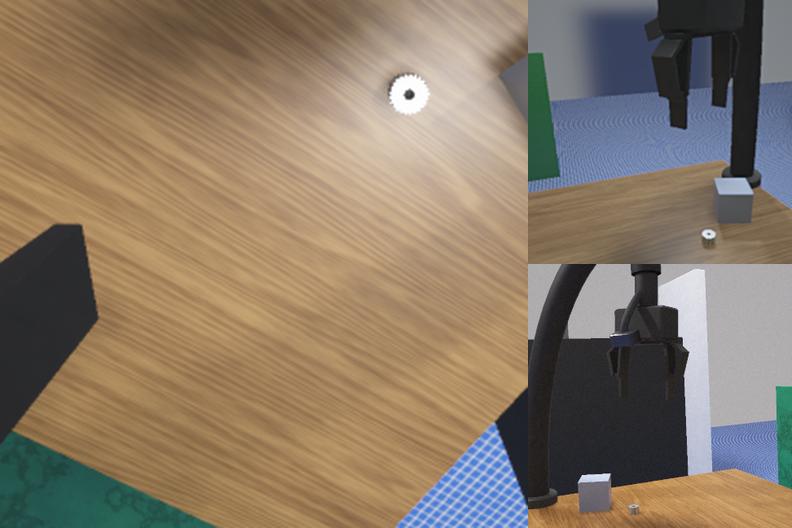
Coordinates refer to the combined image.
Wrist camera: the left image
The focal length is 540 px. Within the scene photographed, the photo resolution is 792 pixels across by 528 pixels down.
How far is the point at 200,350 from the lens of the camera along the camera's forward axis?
1.307 ft

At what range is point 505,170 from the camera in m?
0.314

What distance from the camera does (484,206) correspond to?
1.070ft

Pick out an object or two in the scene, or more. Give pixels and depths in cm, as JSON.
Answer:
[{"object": "gear", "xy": [407, 101], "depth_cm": 29.0}]

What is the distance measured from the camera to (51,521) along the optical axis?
1.901 feet

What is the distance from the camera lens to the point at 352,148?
1.050ft

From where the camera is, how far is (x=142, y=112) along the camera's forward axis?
326 mm

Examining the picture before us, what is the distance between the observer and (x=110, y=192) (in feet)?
1.156
